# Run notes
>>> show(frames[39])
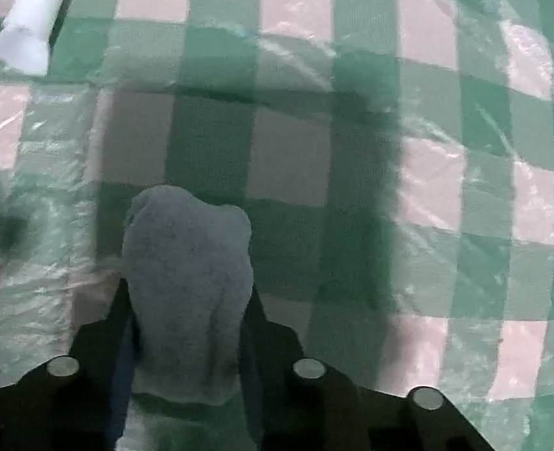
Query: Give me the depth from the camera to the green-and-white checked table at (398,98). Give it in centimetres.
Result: About 14.9cm from the camera.
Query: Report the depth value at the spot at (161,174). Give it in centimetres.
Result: 13.6cm or so.
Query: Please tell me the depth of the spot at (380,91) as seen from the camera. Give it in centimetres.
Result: About 14.8cm from the camera.
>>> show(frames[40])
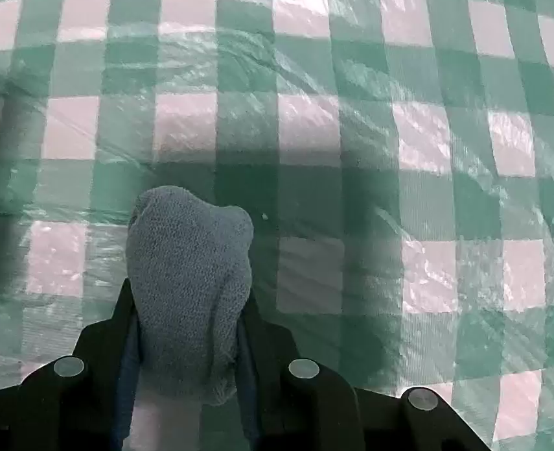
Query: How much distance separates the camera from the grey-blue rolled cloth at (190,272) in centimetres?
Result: It's about 10.1cm away.
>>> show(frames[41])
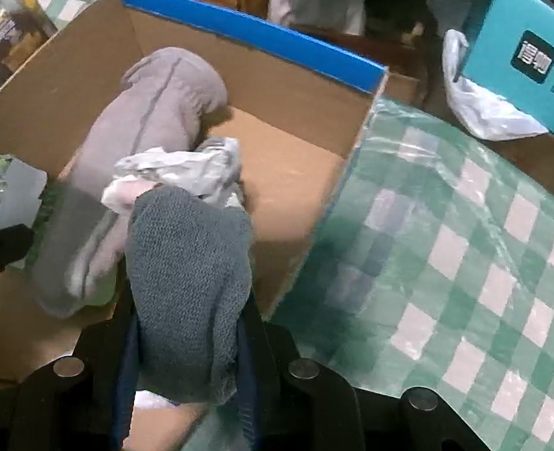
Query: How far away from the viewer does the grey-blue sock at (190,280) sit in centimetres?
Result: 10.4cm or so.
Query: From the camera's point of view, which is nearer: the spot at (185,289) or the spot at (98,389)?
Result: It's the spot at (98,389).
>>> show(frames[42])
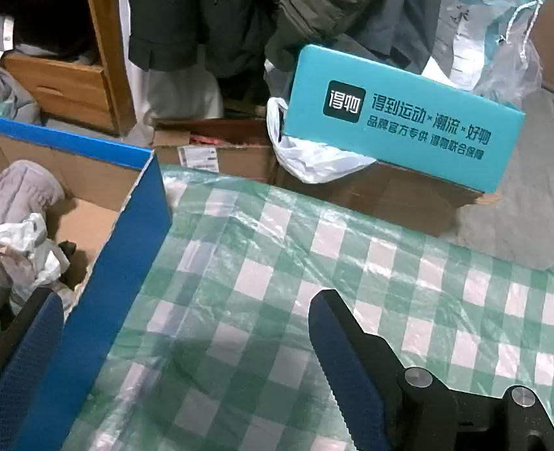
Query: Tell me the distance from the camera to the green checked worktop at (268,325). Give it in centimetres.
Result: The camera is 36.0cm from the green checked worktop at (268,325).
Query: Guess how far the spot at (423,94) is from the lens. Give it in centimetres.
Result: 49.0cm or so.
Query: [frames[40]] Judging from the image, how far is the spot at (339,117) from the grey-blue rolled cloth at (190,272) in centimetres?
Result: I'd say 12.0cm.
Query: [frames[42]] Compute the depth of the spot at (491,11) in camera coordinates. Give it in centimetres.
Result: Roughly 42.5cm from the viewpoint.
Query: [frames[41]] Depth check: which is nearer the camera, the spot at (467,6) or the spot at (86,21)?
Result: The spot at (86,21), it seems.
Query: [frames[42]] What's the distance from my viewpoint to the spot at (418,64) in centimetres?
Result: That's 49.2cm.
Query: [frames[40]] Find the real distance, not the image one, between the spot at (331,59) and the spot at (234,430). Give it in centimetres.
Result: That's roughly 18.0cm.
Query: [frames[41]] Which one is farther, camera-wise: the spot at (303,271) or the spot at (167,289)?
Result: the spot at (303,271)
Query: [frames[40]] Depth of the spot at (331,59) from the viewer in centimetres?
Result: I'd estimate 18.9cm.
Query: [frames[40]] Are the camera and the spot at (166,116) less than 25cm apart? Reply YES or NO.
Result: YES.
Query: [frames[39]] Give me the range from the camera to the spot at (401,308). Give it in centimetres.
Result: About 14.5cm from the camera.
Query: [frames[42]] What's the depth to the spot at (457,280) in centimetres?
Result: Roughly 40.0cm from the viewpoint.
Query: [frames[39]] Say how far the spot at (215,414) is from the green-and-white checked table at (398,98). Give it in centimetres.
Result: It comes to 13.6cm.
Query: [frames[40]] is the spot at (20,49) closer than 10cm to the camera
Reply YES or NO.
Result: NO.
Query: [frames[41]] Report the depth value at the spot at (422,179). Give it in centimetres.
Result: It's about 30.9cm away.
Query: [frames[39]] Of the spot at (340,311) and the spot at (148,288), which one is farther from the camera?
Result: The spot at (340,311), I'd say.
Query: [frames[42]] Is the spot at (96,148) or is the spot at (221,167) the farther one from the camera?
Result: Probably the spot at (221,167).
